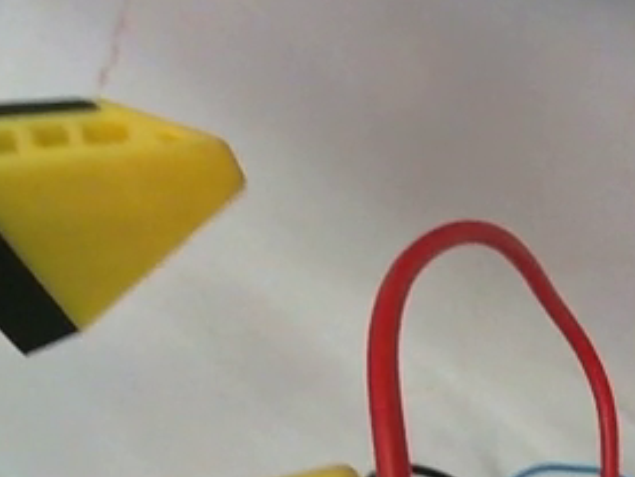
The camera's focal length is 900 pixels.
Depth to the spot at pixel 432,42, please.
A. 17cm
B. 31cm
B
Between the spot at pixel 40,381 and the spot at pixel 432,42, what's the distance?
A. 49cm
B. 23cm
B
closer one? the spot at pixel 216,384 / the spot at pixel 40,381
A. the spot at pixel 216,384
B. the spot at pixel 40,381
A
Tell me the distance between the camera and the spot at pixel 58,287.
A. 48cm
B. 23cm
B
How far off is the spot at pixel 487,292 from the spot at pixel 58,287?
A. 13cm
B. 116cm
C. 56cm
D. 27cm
A
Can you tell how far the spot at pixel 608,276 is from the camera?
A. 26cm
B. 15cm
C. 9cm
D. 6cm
A
